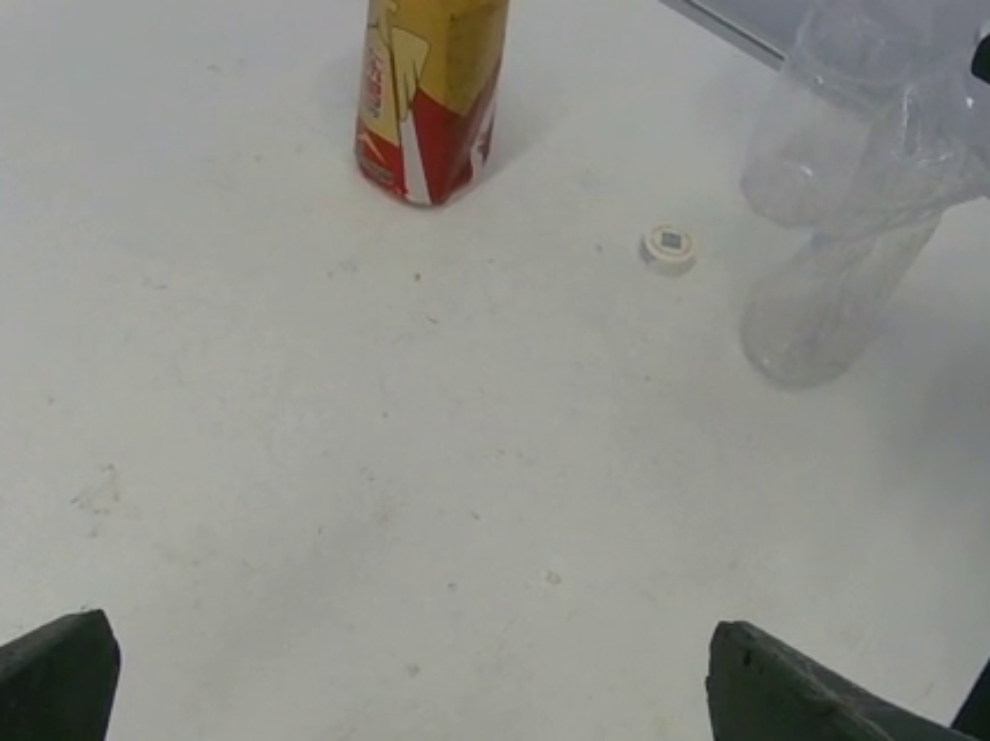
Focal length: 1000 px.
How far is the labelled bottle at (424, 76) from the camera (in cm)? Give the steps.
Real size ≈ 6.7 cm
Edges: (362, 70), (495, 84)
Size in pixels = √((495 − 362)² + (84 − 70)²) = 134 px
Depth = focal length × real size ÷ size in pixels = 1000 × 6.7 ÷ 134 = 50.0 cm
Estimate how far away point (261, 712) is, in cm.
40.9
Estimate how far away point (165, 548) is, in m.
0.439
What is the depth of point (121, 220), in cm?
52.8
